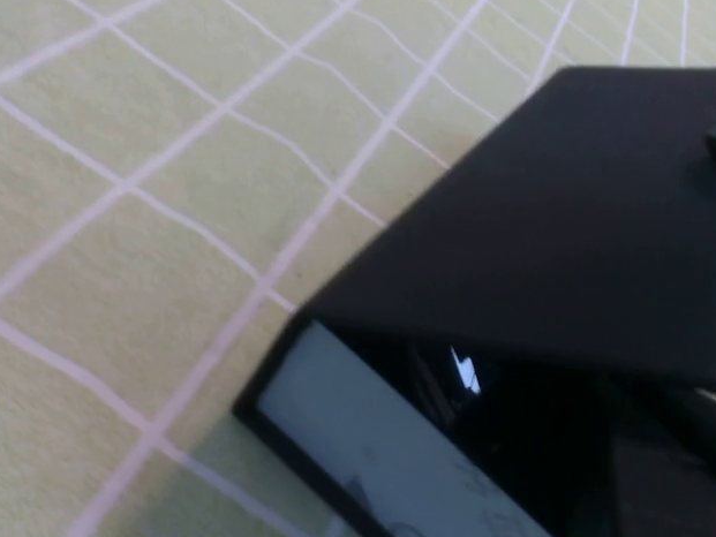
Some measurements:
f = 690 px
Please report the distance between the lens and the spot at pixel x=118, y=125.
177 millimeters
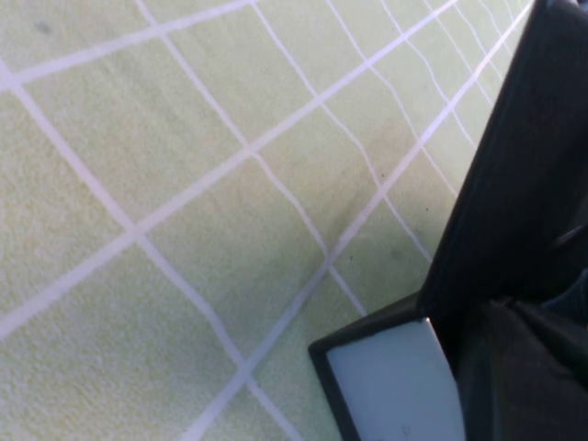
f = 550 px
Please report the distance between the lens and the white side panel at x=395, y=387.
119 millimeters
